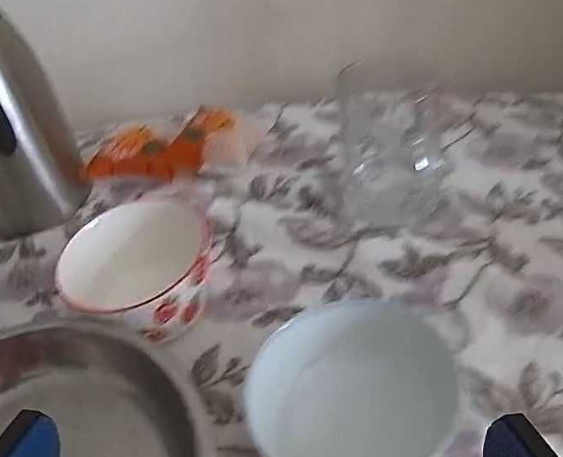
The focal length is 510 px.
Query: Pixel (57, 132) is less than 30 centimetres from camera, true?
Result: no
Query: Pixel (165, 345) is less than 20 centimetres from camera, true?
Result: no
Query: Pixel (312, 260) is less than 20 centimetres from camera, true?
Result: no
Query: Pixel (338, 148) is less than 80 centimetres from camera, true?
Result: yes
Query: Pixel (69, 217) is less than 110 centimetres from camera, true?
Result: yes
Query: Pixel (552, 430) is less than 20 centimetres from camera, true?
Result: no
